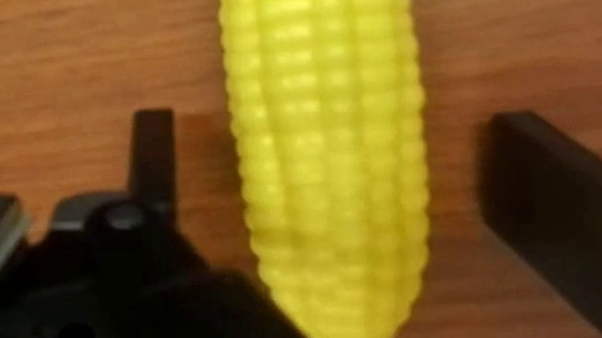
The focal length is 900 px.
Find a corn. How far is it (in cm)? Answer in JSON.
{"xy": [315, 5], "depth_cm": 14.6}
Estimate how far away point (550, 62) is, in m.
0.164
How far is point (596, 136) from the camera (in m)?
0.164
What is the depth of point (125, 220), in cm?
12.1
